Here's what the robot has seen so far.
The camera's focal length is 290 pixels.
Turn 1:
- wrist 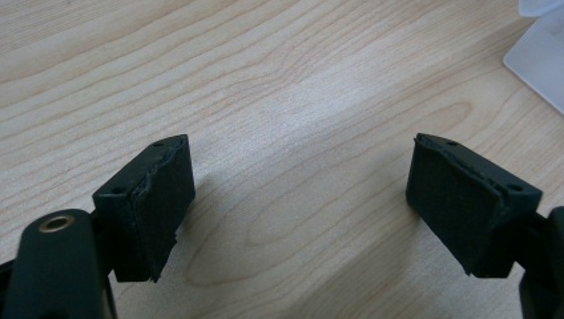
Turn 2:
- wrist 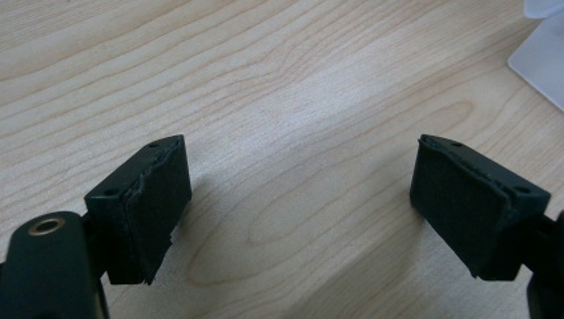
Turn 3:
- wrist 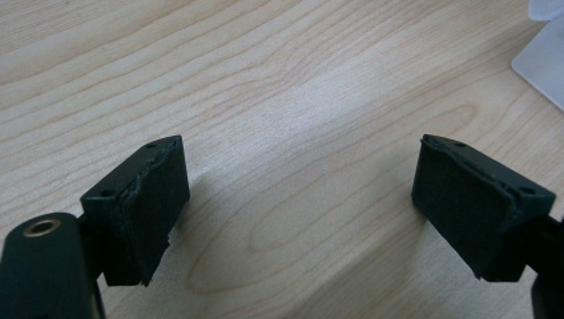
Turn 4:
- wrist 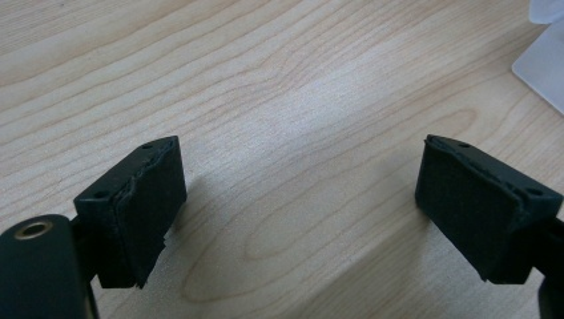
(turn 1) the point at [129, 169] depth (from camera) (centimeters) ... 6.7
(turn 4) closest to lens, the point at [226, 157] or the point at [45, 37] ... point at [226, 157]
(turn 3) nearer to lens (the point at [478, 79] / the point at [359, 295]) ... point at [359, 295]
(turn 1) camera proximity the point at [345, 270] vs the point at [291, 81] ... point at [345, 270]
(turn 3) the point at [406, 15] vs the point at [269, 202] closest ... point at [269, 202]
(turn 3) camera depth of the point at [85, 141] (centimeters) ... 10.8
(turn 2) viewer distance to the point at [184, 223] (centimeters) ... 9.7
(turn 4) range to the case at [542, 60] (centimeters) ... 11.1
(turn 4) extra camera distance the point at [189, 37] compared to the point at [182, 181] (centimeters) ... 3.7
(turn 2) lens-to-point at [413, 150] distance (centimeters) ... 10.9
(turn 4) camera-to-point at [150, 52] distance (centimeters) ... 12.6
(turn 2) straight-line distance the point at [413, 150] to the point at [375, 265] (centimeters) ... 4.5
